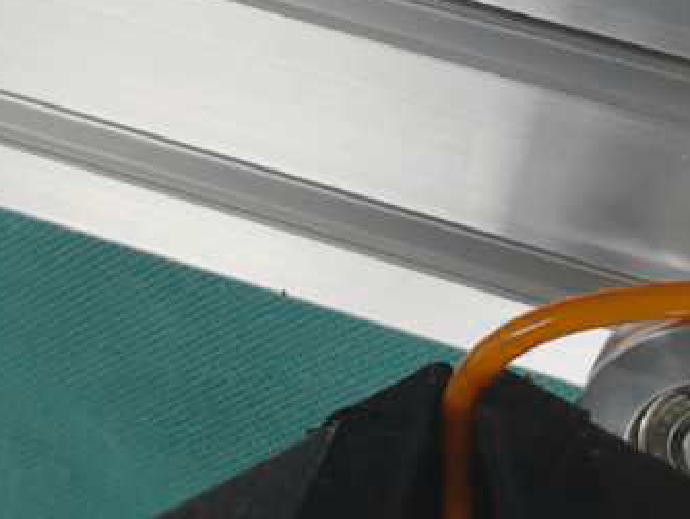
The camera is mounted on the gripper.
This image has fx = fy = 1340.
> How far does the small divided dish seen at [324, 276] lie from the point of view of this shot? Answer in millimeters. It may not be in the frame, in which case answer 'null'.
null
